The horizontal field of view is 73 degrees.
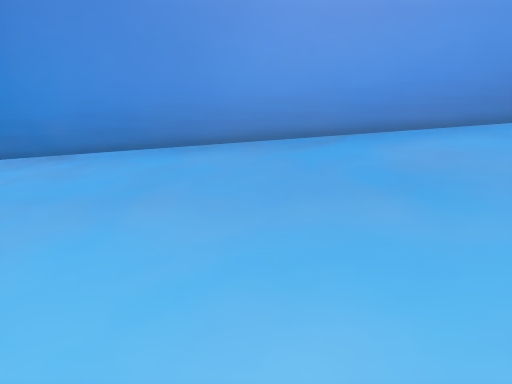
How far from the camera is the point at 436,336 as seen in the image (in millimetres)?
40

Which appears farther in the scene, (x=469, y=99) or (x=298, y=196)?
(x=469, y=99)

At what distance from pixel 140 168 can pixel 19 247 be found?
0.224ft

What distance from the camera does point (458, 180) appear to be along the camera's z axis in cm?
8.9

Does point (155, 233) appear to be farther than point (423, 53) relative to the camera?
No

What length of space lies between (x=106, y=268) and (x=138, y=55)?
5.78 inches

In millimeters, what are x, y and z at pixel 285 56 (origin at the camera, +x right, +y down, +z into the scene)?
(14, -66, 168)

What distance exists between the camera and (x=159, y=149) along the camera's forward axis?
0.589 feet

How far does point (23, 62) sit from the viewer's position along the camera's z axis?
0.622 feet

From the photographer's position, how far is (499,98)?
160 mm

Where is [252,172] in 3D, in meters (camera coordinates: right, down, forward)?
(-0.001, -0.007, 0.117)

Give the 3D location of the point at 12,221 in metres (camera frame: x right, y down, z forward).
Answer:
(-0.066, 0.008, 0.094)

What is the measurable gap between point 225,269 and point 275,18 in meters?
0.142

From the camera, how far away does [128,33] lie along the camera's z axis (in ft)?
0.577

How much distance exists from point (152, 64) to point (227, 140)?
0.055 m

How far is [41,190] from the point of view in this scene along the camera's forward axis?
0.123 m

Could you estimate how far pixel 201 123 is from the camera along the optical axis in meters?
0.185

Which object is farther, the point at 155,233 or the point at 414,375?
the point at 155,233

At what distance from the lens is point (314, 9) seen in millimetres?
160

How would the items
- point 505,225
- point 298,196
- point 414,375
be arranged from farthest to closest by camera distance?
point 298,196
point 505,225
point 414,375

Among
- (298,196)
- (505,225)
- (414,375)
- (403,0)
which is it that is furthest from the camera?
(403,0)

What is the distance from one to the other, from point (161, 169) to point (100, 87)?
0.279ft

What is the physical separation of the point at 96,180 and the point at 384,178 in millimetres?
101
